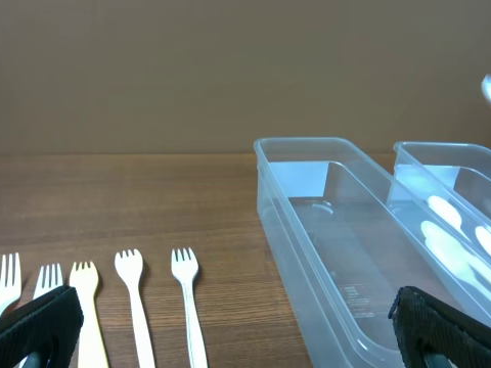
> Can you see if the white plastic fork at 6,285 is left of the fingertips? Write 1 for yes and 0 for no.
1
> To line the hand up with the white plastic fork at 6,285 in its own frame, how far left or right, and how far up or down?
Shift 23.2 cm left and 16.1 cm down.
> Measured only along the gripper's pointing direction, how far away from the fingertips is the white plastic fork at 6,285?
17.8 cm in the pointing direction.
